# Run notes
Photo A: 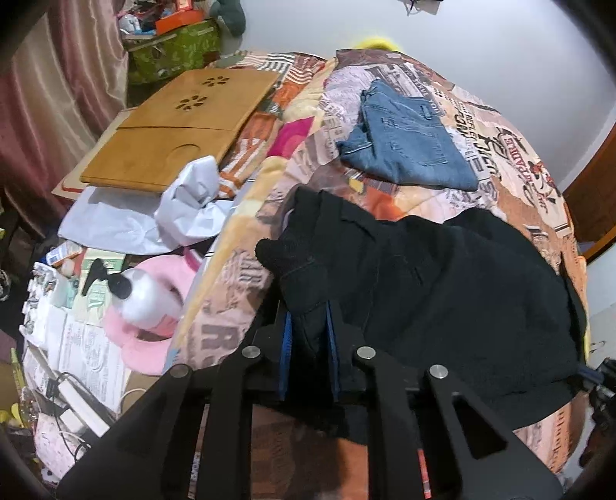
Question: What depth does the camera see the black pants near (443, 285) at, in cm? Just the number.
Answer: 18.7

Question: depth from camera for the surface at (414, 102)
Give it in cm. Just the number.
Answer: 44.9

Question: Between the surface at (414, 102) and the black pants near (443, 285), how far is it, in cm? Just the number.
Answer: 48.3

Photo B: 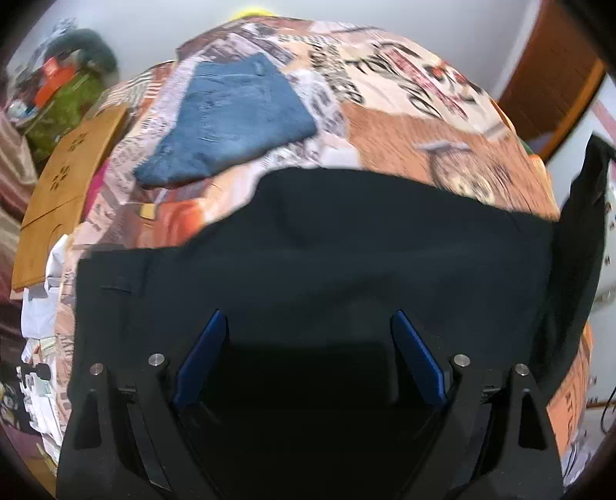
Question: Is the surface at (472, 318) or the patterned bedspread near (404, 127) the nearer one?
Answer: surface at (472, 318)

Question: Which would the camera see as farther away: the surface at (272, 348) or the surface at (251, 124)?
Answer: surface at (251, 124)

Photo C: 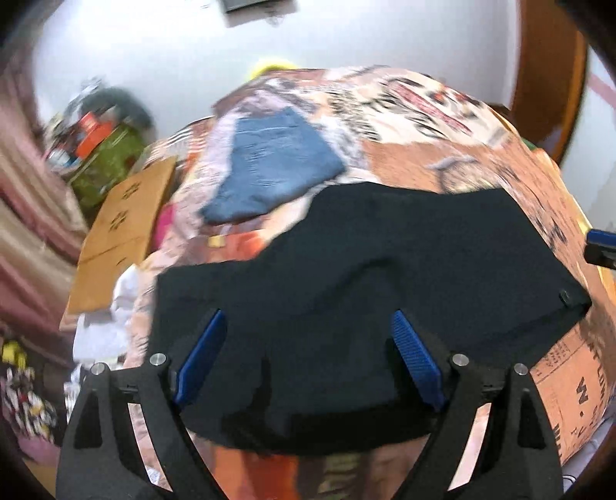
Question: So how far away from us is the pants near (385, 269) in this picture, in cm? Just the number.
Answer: 18.6

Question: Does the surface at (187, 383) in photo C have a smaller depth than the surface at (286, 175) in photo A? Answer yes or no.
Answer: Yes.

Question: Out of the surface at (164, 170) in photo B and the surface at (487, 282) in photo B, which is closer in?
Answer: surface at (487, 282) in photo B

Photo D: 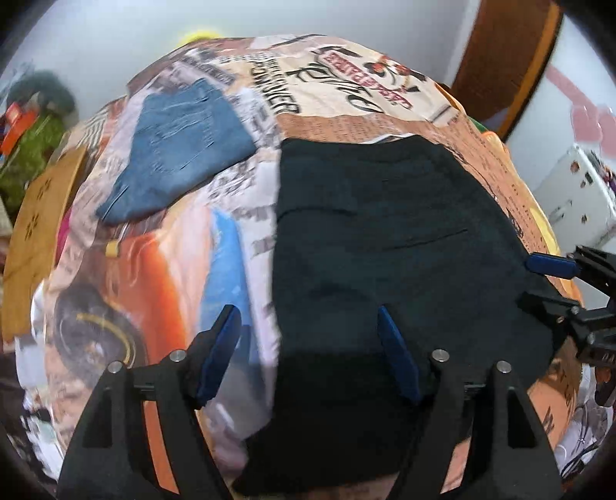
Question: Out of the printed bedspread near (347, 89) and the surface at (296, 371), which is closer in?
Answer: surface at (296, 371)

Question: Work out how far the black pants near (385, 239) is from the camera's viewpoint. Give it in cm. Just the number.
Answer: 15.6

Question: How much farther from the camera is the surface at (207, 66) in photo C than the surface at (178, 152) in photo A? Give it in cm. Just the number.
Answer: 68.7

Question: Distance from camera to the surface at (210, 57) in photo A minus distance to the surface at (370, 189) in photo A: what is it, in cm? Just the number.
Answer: 41.2

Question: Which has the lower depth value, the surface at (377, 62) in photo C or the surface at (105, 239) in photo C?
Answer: surface at (105, 239) in photo C

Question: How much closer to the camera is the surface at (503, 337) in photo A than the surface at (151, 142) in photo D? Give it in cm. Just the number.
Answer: 16.4

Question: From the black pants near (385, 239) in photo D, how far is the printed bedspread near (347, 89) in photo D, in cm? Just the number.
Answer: 32.8

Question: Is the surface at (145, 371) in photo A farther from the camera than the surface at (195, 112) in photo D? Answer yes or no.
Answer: No.

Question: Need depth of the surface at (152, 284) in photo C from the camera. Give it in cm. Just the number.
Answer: 26.4

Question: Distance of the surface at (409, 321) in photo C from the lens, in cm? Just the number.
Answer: 9.8

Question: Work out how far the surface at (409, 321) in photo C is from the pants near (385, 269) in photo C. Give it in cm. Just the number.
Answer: 9.1

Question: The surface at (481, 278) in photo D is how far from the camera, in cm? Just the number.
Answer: 13.8

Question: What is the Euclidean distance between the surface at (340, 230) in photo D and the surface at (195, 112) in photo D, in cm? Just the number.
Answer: 38.1

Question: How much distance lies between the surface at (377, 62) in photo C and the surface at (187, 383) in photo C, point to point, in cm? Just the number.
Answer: 180.6

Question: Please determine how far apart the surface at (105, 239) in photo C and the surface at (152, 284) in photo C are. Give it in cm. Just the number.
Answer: 42.8

